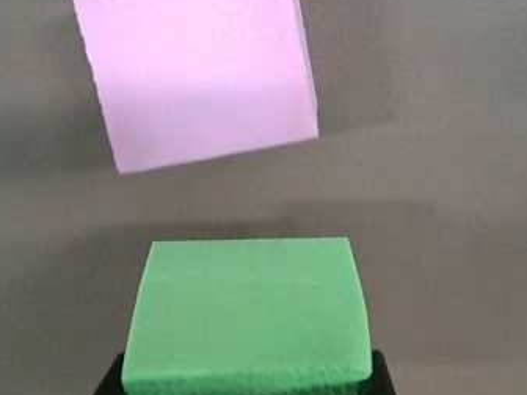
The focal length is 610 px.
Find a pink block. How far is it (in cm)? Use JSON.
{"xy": [195, 35], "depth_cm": 16.7}
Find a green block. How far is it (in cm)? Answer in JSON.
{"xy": [247, 364], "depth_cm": 14.0}
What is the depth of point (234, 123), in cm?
17.4
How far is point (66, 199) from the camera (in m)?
0.251
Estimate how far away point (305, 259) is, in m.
0.182
